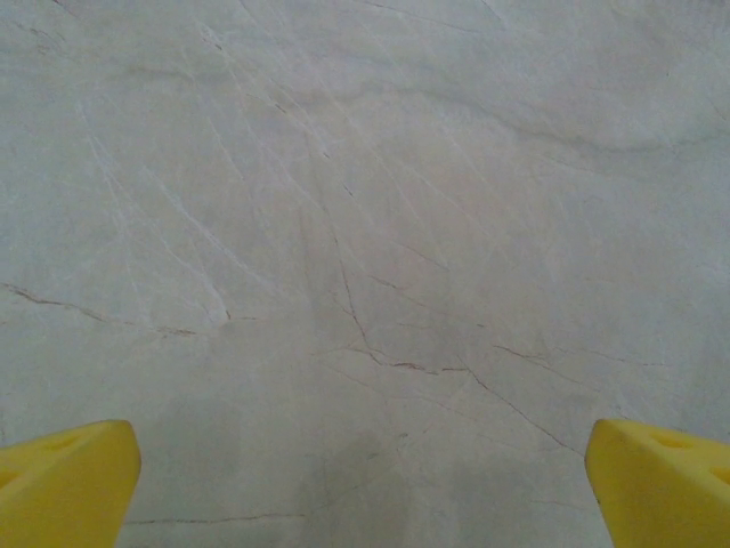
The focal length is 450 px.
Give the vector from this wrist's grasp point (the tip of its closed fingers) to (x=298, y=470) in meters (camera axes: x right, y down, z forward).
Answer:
(-0.018, 0.020, 0.033)

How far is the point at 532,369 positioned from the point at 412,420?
0.175 ft

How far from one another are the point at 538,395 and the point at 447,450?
0.142 feet

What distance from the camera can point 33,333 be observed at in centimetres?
11.5

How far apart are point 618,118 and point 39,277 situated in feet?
0.876

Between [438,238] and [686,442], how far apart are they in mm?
105

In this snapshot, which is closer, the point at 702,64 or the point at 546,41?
the point at 546,41

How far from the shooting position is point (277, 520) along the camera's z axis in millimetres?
121

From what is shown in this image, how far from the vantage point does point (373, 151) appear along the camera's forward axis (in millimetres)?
172

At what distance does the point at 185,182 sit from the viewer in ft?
0.468

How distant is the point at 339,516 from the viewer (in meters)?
0.126

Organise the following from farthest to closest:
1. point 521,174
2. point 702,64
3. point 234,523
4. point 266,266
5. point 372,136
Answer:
point 702,64 → point 521,174 → point 372,136 → point 266,266 → point 234,523

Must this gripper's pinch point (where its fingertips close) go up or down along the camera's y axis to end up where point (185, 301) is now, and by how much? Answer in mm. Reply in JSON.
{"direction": "up", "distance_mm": 27}

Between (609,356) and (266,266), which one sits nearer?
(266,266)

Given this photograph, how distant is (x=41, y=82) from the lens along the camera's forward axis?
13.7 centimetres

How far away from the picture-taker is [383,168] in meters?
0.171

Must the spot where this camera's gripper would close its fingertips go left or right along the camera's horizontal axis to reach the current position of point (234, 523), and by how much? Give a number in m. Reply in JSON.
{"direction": "left", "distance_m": 0.033}

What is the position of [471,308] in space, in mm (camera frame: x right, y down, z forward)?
(42, 12, 164)

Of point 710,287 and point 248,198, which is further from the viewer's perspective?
point 710,287

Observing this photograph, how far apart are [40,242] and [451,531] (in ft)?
0.478

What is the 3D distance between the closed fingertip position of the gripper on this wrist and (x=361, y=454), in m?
0.045

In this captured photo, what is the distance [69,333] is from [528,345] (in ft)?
0.491

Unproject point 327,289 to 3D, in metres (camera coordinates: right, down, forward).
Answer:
(-0.010, 0.005, 0.147)

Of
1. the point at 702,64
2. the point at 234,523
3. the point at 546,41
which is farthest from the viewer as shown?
the point at 702,64

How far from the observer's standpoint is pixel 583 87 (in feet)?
0.768

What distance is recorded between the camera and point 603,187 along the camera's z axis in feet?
0.698

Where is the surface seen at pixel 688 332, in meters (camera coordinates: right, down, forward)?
(0.149, 0.026, 0.200)
